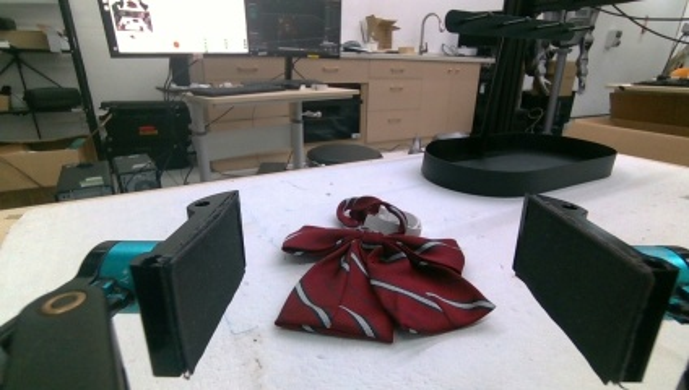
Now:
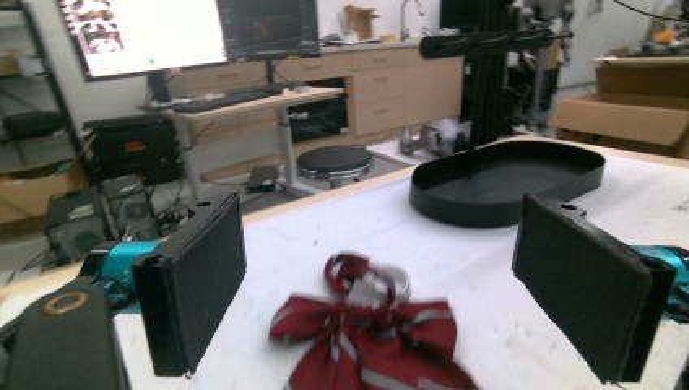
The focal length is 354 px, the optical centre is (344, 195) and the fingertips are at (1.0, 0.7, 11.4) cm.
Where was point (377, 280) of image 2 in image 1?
[390, 214]
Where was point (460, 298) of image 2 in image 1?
[469, 241]
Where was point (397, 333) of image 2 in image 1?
[406, 257]
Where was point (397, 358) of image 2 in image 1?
[405, 275]
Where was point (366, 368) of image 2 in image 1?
[375, 279]
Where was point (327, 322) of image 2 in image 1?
[338, 243]
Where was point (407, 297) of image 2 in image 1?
[418, 232]
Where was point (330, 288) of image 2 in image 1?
[342, 223]
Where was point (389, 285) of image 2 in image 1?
[401, 218]
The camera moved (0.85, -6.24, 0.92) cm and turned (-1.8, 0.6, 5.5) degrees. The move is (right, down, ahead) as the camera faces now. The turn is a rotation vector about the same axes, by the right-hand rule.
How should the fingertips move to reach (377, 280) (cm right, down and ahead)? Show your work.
Match in image 1: (390, 214)
Lens distortion: small
Corrected for the turn = (390, 214) rotated by (1.8, -0.6, -5.5) degrees = (387, 199)
Disparity in y = 199 - 280 = -81 px
Pixels from centre = 199 - 195 = 4 px
Depth = (focal length * move down - pixels from centre * move ahead) / disparity = (354 * (-6.24) - 4 * 0.92) / (-81) = (-2208.96 - 3.68) / (-81) = -2212.64 / (-81) = 27.3 cm
Right of the camera = (x - centre x) * depth / focal length = (377 - 344) * 27.3 / 354 = 2.5 cm
Down from the camera = (y - centre y) * depth / focal length = (280 - 195) * 27.3 / 354 = 6.6 cm
From the fingertips = (right, down, depth) - fingertips = (2.5, 6.6, 27.3) - (1.0, 0.7, 11.4) = (1.5, 5.9, 15.9) cm
Between the fingers? no
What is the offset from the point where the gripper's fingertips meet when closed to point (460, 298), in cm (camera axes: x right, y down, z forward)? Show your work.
Match in image 1: (469, 241)
Lens distortion: small
Corrected for the turn = (469, 241) rotated by (1.8, -0.6, -5.5) degrees = (468, 218)
Disparity in y = 218 - 298 = -80 px
Pixels from centre = 218 - 195 = 23 px
Depth = (focal length * move down - pixels from centre * move ahead) / disparity = (354 * (-6.24) - 23 * 0.92) / (-80) = (-2208.96 - 21.16) / (-80) = -2230.12 / (-80) = 27.9 cm
Right of the camera = (x - centre x) * depth / focal length = (460 - 344) * 27.9 / 354 = 9.1 cm
Down from the camera = (y - centre y) * depth / focal length = (298 - 195) * 27.9 / 354 = 8.1 cm
From the fingertips = (right, down, depth) - fingertips = (9.1, 8.1, 27.9) - (1.0, 0.7, 11.4) = (8.1, 7.4, 16.5) cm
Between the fingers? no
